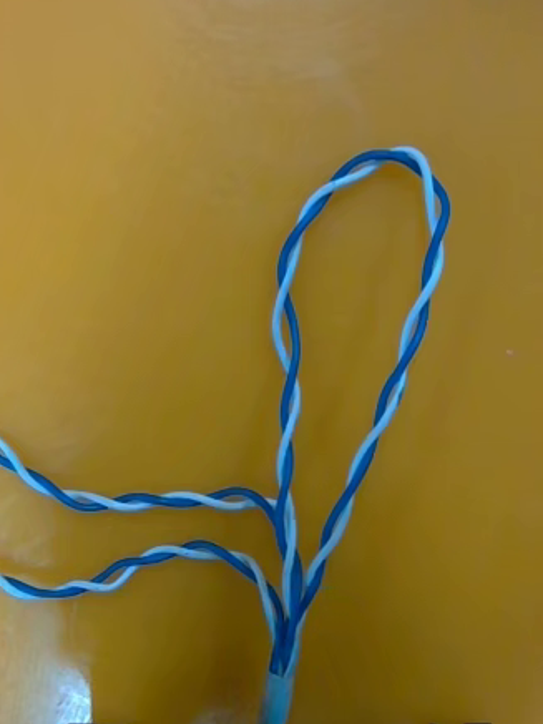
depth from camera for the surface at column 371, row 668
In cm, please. 10.0
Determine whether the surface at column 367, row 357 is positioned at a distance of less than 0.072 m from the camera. No
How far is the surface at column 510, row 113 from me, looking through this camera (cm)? 8.9
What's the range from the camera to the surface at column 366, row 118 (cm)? 9.0
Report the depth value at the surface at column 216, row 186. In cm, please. 9.2
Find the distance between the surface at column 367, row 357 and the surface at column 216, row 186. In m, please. 0.031
